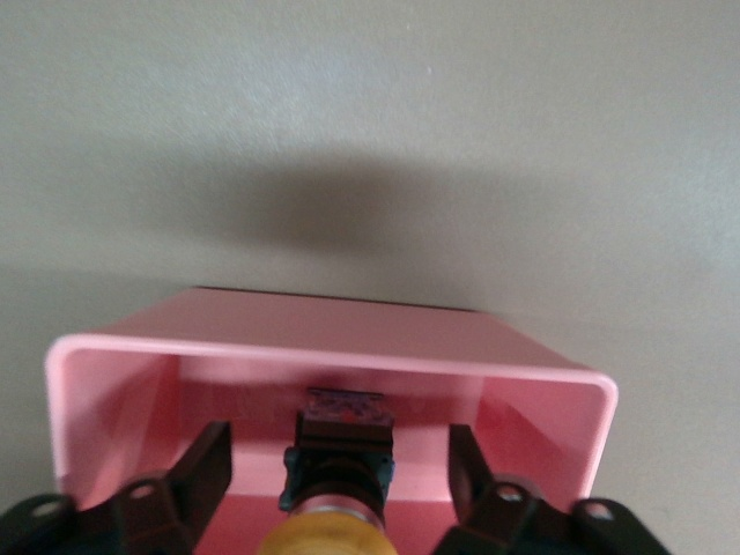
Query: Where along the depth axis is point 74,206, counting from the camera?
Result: 16.4 centimetres
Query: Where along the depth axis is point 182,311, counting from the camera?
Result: 13.9 centimetres
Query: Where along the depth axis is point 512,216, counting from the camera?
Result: 18.2 centimetres
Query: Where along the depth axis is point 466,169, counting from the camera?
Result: 17.6 centimetres
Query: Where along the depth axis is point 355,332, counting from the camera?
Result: 13.7 centimetres
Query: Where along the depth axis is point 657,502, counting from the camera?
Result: 22.7 centimetres
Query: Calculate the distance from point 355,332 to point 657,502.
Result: 20.1 centimetres
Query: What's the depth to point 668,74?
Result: 17.5 centimetres
